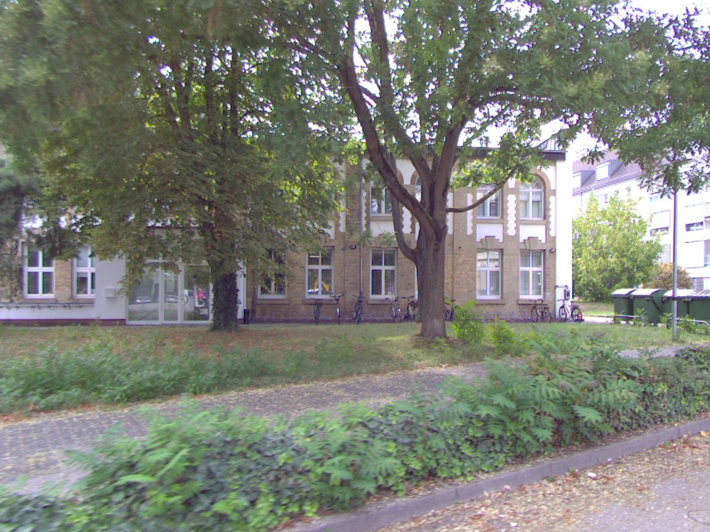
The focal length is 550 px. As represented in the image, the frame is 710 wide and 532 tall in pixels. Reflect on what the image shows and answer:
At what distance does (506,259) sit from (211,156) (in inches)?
656

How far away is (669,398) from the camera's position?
5.55 meters

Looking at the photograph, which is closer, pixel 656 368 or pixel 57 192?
pixel 656 368

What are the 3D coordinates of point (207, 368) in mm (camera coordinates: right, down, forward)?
(-1980, 1326, 7380)

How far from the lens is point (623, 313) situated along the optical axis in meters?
21.3

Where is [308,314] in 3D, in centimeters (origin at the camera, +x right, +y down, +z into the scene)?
(-192, 194, 2291)

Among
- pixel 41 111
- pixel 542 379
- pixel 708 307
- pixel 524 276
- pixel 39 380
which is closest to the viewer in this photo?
pixel 542 379

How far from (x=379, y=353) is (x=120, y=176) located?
19.3 ft

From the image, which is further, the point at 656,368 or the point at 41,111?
the point at 656,368

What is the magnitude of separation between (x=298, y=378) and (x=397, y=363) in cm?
192

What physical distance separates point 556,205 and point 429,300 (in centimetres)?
1626

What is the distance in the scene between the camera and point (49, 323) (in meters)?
19.1

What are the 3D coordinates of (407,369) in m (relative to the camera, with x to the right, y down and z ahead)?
(0.80, 1.51, 8.21)

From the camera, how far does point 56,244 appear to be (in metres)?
19.9

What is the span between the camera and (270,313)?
79.1 ft

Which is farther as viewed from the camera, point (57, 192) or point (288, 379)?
point (57, 192)

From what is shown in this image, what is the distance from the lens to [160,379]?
7047mm

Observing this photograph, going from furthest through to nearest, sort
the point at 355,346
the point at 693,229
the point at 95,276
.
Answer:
the point at 693,229 > the point at 95,276 > the point at 355,346

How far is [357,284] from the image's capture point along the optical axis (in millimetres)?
24777

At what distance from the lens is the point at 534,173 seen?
85.8 feet

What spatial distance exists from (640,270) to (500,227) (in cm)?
1803

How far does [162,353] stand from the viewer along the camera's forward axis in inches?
347

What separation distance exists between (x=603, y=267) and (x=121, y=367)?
38.4 metres
